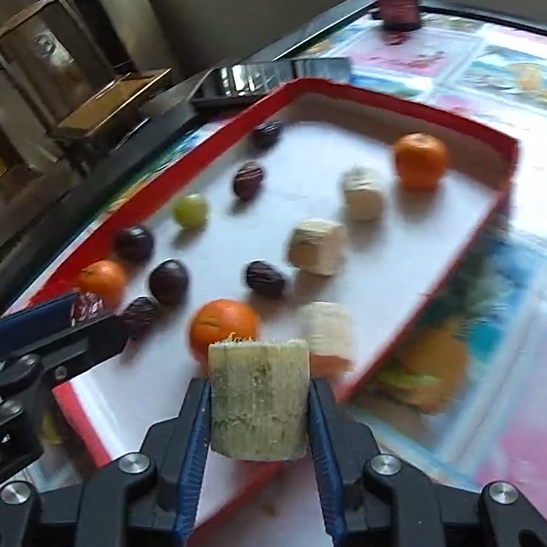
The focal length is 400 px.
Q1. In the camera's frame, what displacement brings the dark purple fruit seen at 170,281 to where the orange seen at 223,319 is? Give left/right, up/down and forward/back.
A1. right 1.4 in; down 0.7 in; back 1.7 in

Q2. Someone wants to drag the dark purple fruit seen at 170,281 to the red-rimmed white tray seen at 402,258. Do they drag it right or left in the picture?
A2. right

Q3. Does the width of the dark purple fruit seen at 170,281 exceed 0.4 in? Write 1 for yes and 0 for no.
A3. 1

